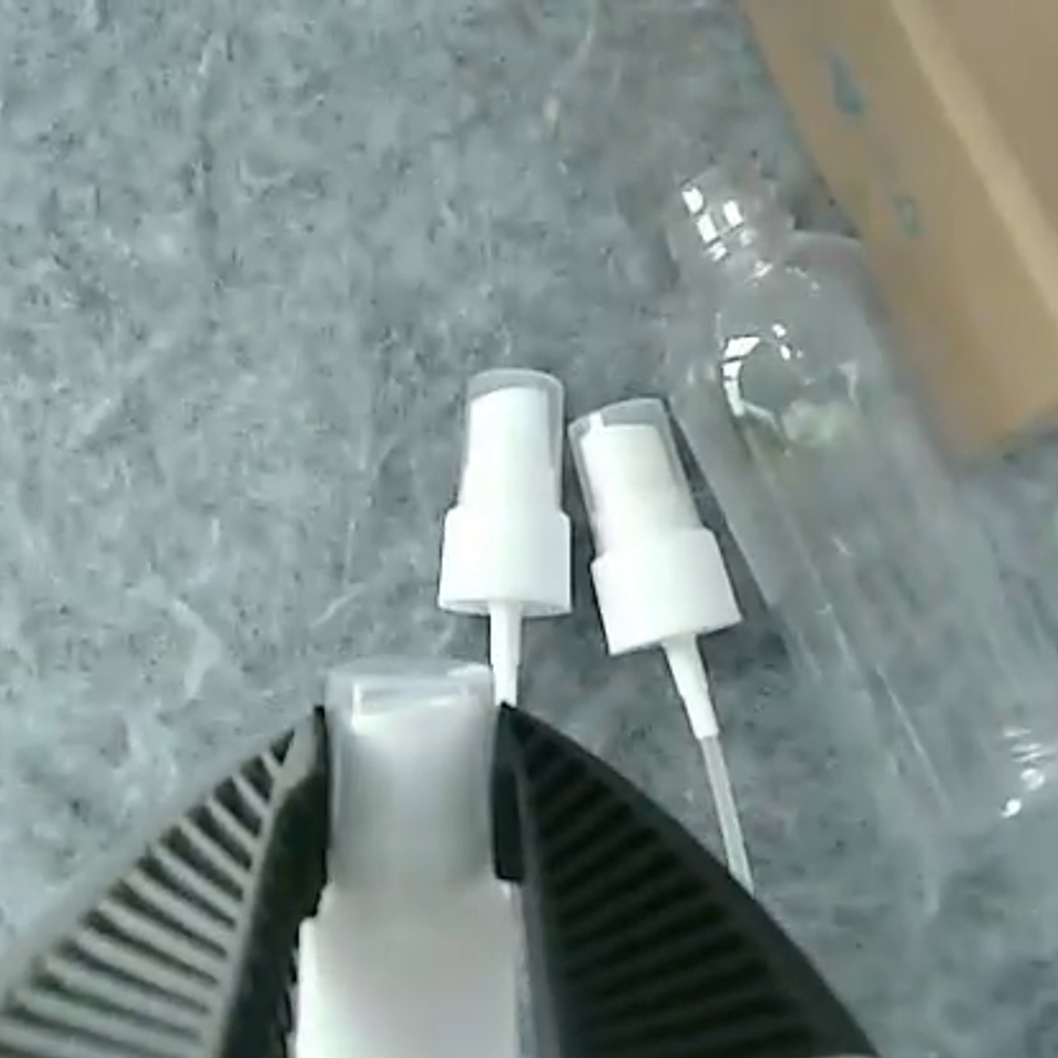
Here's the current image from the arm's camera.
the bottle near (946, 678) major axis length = 137 mm
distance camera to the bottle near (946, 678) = 212 mm
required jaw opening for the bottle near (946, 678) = 40 mm
